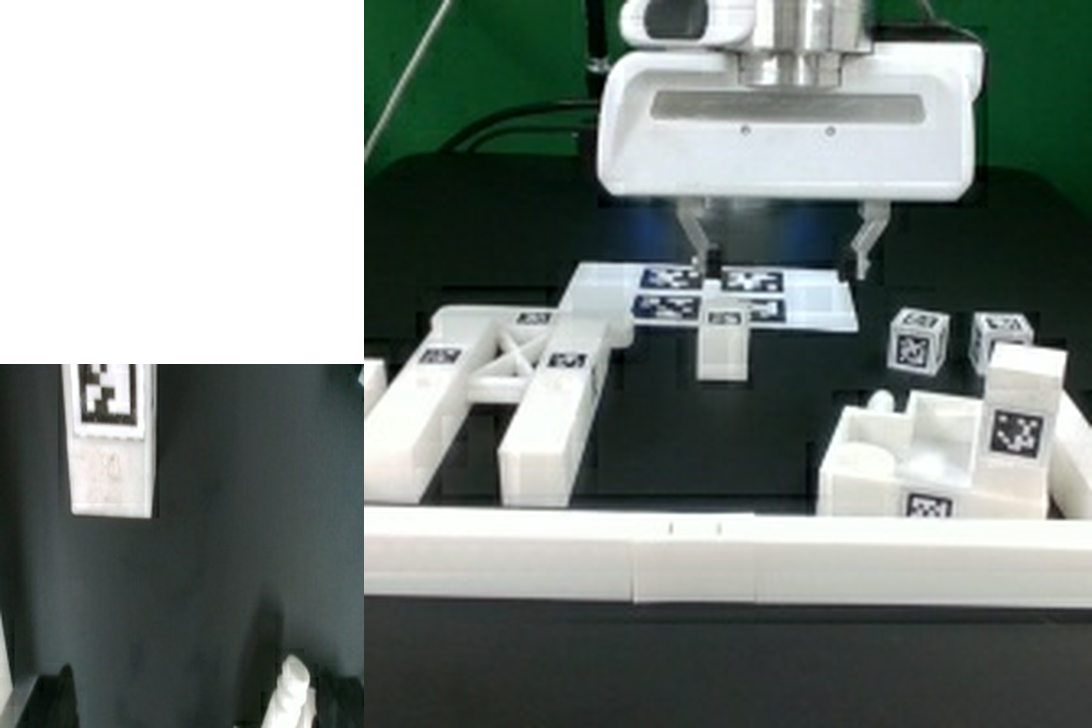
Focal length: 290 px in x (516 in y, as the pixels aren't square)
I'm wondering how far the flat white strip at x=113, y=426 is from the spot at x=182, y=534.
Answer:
5.5 cm
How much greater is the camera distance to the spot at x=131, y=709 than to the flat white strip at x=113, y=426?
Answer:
7.5 cm
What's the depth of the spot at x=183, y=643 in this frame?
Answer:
16.5 cm
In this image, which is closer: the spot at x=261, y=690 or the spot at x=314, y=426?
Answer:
the spot at x=314, y=426
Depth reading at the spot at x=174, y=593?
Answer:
15.6 cm
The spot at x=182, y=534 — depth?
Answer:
14.7 cm
